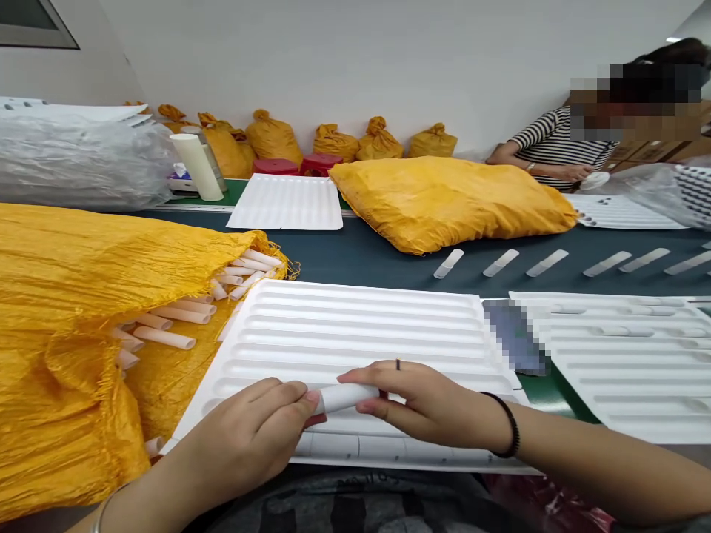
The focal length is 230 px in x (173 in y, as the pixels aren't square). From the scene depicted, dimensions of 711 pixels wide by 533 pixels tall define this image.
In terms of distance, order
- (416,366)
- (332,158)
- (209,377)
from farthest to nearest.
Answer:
(332,158), (209,377), (416,366)

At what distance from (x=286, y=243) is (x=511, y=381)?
0.556m

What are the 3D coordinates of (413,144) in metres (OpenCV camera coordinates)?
(0.516, -1.457, 2.130)

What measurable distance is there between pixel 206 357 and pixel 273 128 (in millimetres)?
2252

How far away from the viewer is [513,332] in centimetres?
44.1

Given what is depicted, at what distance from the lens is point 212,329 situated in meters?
0.383

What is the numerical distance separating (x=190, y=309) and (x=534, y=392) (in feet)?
1.948

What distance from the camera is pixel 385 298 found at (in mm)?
438

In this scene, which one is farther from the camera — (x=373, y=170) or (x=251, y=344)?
(x=373, y=170)

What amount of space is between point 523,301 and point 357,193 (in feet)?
1.742

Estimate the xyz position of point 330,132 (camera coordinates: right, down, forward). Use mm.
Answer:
(-214, -1484, 1945)

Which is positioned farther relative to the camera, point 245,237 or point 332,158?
point 332,158

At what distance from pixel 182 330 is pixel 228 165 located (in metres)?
1.749

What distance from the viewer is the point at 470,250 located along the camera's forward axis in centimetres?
67.9

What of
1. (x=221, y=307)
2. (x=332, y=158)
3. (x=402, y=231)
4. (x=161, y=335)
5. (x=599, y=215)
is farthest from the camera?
(x=332, y=158)

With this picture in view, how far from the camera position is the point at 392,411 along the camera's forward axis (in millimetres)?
195

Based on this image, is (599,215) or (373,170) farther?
(599,215)

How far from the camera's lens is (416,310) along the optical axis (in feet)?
1.408

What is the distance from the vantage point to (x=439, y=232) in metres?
0.576

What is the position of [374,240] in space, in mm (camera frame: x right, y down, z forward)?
(51, -94, 642)

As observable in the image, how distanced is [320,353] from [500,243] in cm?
67.1

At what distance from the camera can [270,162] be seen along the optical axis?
1608mm

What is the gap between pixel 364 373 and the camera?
214 mm
